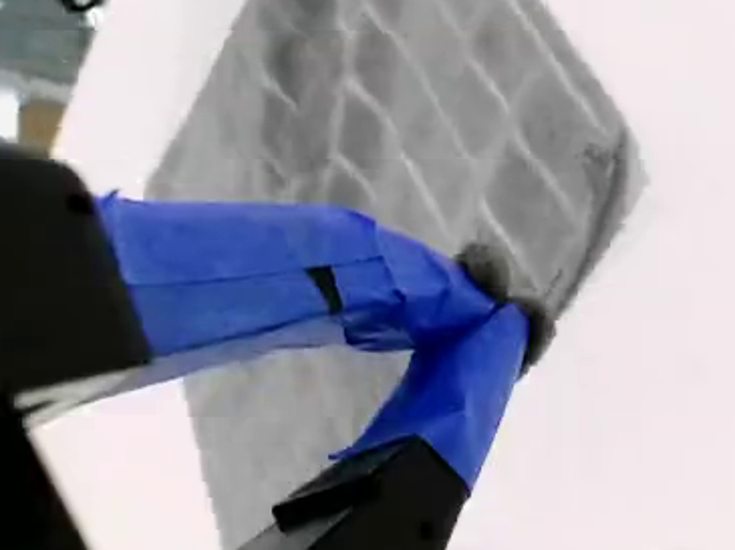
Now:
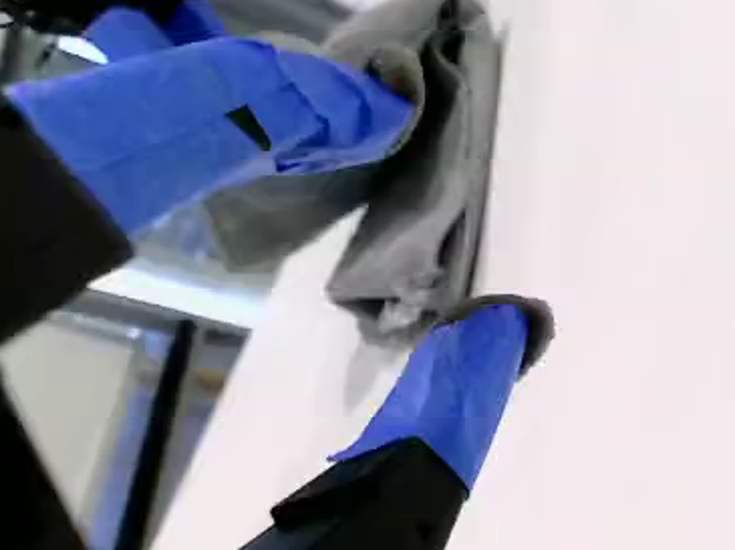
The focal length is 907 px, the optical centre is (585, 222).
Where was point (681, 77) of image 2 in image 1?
out of view
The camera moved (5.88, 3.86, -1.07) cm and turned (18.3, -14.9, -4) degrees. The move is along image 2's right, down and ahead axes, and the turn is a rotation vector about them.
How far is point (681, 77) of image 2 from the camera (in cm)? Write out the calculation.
Same point in image 1: out of view, so can't triangulate
Depth by eye ≈ 26.5 cm
